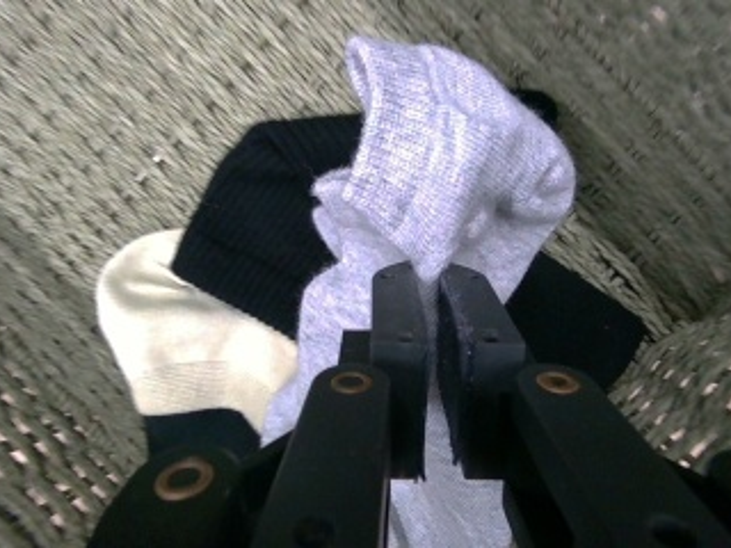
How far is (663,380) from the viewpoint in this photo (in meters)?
0.162

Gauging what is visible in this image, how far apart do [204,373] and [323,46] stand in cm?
13.0

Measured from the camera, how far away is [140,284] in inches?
7.24

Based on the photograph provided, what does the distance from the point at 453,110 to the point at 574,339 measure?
101 millimetres

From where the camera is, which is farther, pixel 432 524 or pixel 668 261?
pixel 668 261

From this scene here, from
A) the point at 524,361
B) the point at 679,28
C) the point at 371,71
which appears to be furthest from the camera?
the point at 679,28

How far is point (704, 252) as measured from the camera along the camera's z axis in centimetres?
17.7

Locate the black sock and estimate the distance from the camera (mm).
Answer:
(250, 245), 178 mm

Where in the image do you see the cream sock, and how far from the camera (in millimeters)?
[177, 327], 179 millimeters

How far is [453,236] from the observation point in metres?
0.115

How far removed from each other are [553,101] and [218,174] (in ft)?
0.407

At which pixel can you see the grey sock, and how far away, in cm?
[446,195], 11.1 cm

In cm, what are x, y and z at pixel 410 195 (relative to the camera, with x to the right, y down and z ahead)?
(1.0, -1.8, 11.5)

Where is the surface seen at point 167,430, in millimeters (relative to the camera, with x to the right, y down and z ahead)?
(-74, 59, 188)

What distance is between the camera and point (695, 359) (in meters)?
0.157

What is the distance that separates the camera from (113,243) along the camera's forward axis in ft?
0.680

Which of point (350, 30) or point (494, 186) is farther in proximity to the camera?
point (350, 30)

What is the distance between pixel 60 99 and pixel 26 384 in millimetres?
119

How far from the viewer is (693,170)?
6.86 inches

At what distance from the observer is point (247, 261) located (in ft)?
0.580
